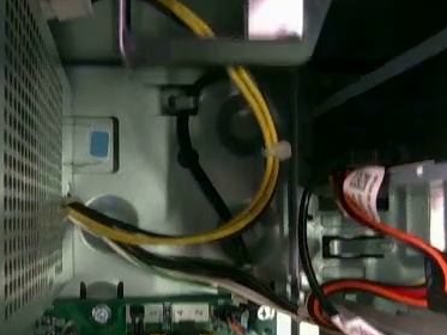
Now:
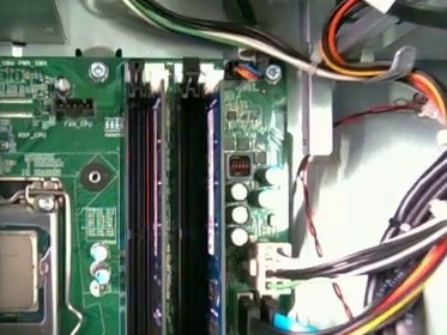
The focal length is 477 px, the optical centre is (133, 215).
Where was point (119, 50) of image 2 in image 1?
[120, 284]
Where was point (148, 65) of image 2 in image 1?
[147, 306]
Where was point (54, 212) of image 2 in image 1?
out of view
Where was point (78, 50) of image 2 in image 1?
[82, 285]
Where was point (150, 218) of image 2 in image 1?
out of view
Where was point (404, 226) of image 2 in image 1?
out of view
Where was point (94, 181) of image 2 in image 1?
out of view
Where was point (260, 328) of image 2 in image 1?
out of view
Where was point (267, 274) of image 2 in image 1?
out of view
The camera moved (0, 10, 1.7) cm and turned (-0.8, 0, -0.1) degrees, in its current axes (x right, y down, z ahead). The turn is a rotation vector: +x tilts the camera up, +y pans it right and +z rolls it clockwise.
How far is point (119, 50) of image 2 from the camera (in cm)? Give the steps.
Match in image 1: (120, 284)
Lens distortion: small
Corrected for the turn = (120, 284) rotated by (0.8, 0, 0.1) degrees = (120, 277)
Parallax in y = 277 - 50 = 227 px
Pixels from centre = 277 - 215 = 62 px
Depth = (focal length * move down - pixels from centre * move ahead) / parallax = (477 * 10 - 62 * 1.7) / 227 = (4770 - 105.4) / 227 = 4664.6 / 227 = 20.5 cm
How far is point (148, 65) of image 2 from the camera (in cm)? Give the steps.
Match in image 1: (147, 306)
Lens distortion: small
Corrected for the turn = (147, 306) rotated by (0.8, 0, 0.1) degrees = (147, 299)
Parallax in y = 299 - 65 = 234 px
Pixels from centre = 299 - 215 = 84 px
Depth = (focal length * move down - pixels from centre * move ahead) / parallax = (477 * 10 - 84 * 1.7) / 234 = (4770 - 142.8) / 234 = 4627.2 / 234 = 19.8 cm
